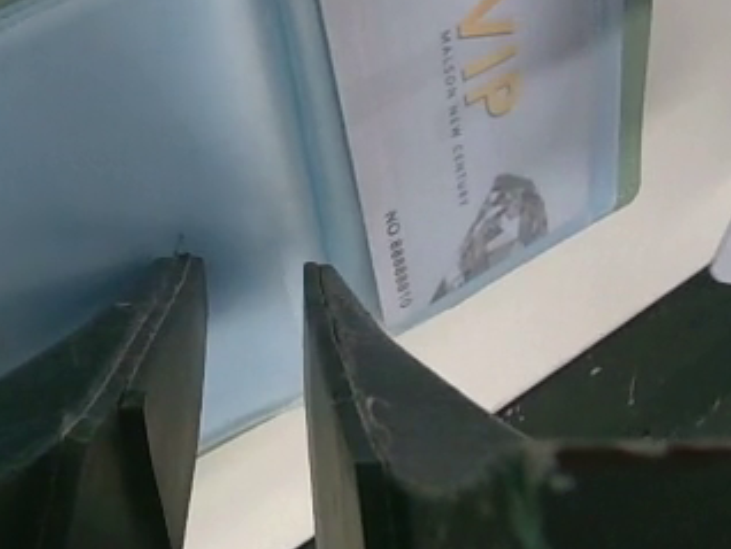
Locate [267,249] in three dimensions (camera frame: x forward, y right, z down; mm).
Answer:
(156, -17, -5)

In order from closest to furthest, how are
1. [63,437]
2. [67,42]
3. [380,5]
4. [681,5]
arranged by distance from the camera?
[63,437] < [67,42] < [380,5] < [681,5]

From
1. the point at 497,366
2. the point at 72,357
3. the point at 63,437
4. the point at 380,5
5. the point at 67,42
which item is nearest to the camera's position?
the point at 63,437

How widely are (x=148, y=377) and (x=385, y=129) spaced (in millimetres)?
75

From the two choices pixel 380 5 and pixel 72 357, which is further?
pixel 380 5

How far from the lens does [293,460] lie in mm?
200

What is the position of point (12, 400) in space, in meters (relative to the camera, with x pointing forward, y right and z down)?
(0.084, -0.034, 0.012)

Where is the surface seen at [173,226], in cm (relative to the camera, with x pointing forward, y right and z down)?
(14.3, -3.1, -0.8)

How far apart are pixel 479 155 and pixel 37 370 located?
0.103 meters

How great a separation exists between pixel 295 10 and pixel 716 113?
0.139 metres

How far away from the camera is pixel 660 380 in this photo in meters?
0.290

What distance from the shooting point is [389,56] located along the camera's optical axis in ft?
0.490

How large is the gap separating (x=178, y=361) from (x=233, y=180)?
3.7 cm

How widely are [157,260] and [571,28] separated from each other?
93 mm

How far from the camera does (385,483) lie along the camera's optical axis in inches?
1.73

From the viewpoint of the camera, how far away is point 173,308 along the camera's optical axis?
0.117 m

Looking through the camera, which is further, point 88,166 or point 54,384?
point 88,166

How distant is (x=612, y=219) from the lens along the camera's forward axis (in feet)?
0.758

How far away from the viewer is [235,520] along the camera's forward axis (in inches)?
7.79

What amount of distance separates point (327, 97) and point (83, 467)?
0.091 meters

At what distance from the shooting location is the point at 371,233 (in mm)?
168

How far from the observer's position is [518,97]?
0.565ft

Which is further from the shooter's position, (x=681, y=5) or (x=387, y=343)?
(x=681, y=5)
